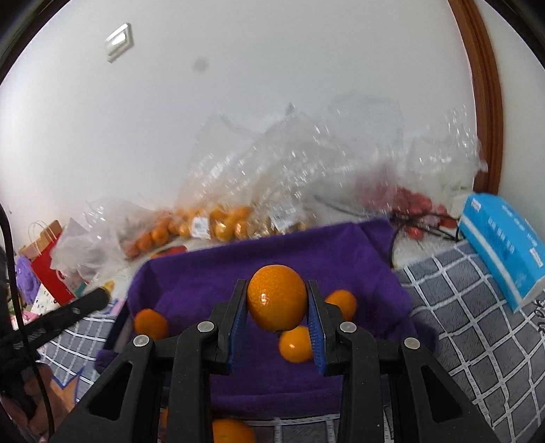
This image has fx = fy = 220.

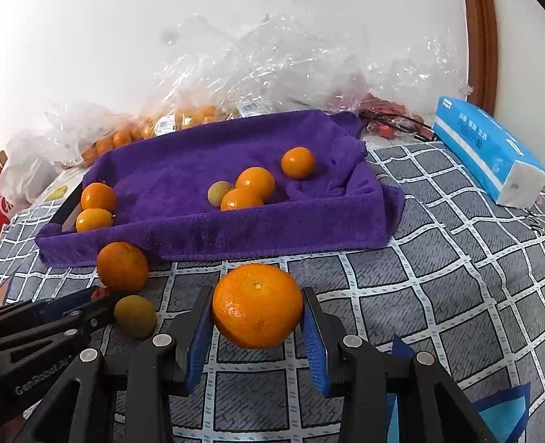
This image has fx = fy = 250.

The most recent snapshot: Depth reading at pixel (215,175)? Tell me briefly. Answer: Around 26.9 centimetres.
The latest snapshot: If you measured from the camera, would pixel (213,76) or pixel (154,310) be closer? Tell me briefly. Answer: Closer: pixel (154,310)
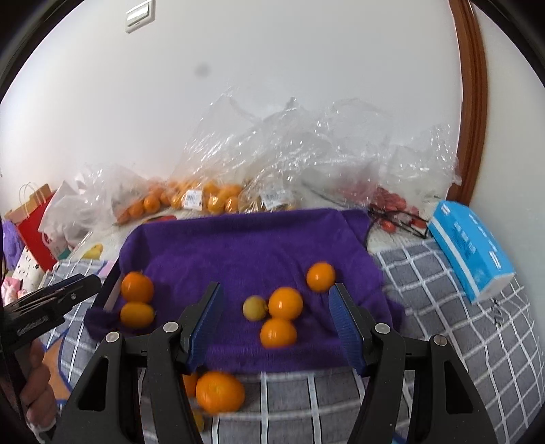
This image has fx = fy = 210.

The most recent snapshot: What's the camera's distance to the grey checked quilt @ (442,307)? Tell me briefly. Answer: I'd say 17.9 centimetres.
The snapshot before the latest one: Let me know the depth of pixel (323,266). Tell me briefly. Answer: Somewhere near 16.3 centimetres.
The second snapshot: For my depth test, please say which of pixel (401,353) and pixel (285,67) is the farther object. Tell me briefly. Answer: Pixel (285,67) is more distant.
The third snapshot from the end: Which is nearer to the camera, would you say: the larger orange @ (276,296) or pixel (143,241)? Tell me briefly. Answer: It's the larger orange @ (276,296).
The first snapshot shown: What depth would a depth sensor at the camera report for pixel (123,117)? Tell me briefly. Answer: 37.9 centimetres from the camera.
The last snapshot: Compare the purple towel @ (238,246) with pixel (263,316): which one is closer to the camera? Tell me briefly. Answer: Pixel (263,316) is the nearer one.
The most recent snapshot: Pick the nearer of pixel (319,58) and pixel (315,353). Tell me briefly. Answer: Closer: pixel (315,353)
